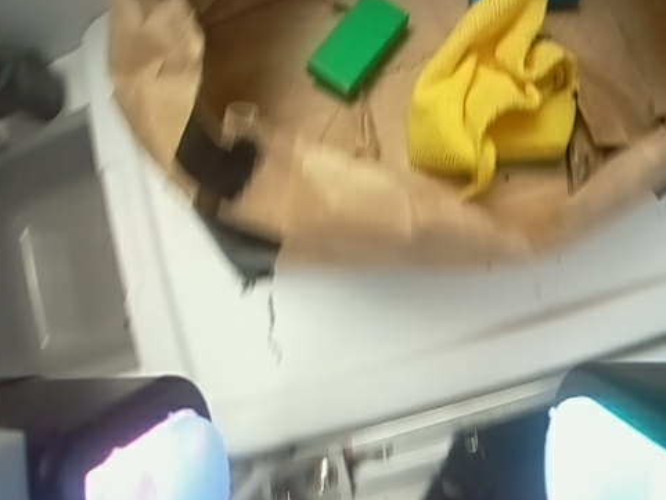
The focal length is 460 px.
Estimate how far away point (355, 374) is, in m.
0.255
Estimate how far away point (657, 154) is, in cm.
12.8
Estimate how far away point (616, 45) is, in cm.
25.2
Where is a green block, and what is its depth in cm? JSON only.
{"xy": [359, 40], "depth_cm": 25.5}
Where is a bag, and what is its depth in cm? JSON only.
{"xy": [225, 3], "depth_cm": 27.8}
